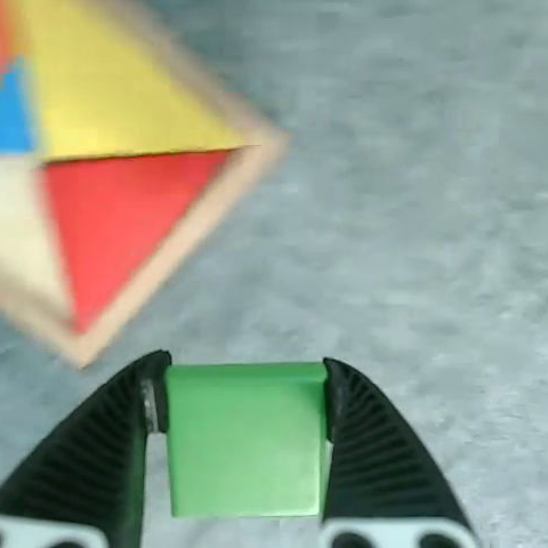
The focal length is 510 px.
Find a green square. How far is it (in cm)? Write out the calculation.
Position in the image: (246, 436)
Edges: (168, 441), (324, 439)
Apparent size = √((324 - 168)² + (441 - 439)²) = 156 px
Physical size ≈ 3.4 cm
Distance from the camera = focal length · physical size / apparent size = 510 · 3.4 / 156 = 11.1 cm
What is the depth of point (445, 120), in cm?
18.9
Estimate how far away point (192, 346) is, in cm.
21.9
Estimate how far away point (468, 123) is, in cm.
19.0
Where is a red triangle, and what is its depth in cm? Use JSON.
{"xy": [114, 206], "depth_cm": 18.9}
